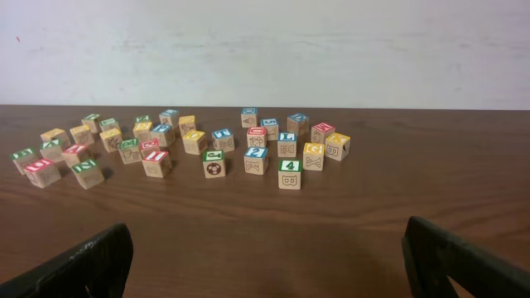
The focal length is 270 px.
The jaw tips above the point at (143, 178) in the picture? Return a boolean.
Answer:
False.
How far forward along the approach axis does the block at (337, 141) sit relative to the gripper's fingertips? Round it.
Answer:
0.32 metres in the pointing direction.
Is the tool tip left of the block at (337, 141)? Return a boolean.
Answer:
True
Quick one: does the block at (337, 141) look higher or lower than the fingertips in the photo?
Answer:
The block at (337, 141) is higher in the photo.
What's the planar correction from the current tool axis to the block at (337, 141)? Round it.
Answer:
The gripper should go 0.12 metres right and 0.09 metres down.
